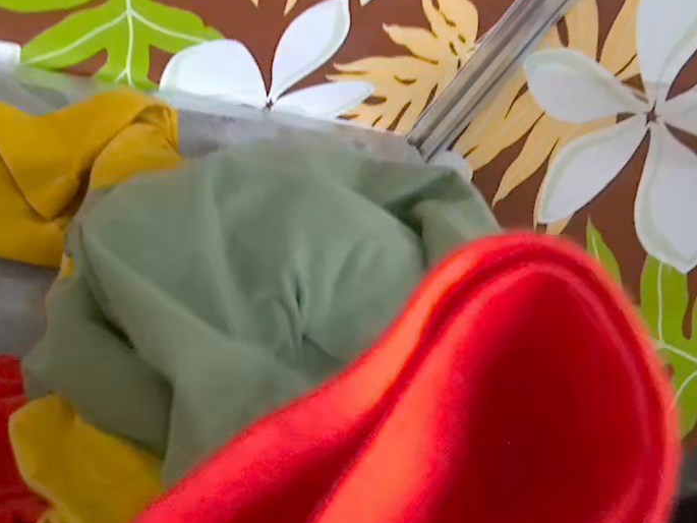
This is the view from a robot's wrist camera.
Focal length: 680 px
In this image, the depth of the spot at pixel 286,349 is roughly 24.0 cm.
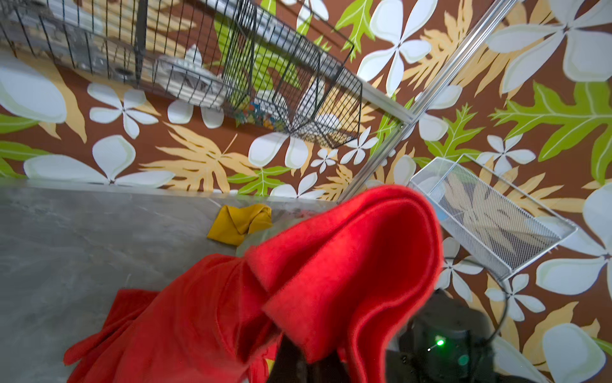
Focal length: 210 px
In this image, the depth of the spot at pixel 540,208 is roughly 47.0 cm.
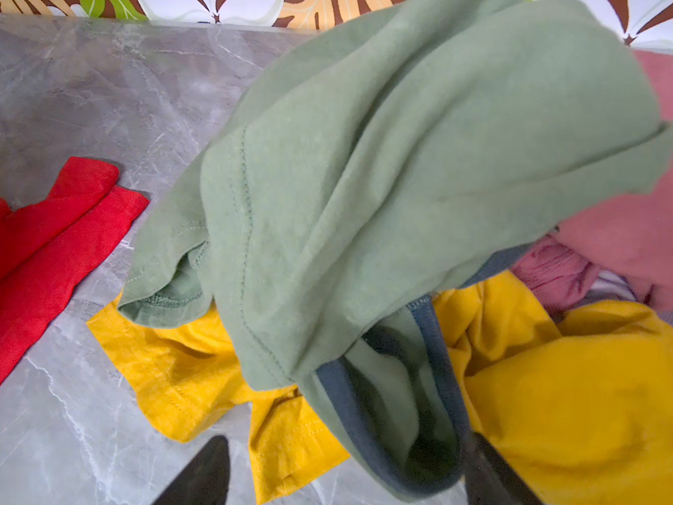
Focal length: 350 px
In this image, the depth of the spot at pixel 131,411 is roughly 24.5 cm.
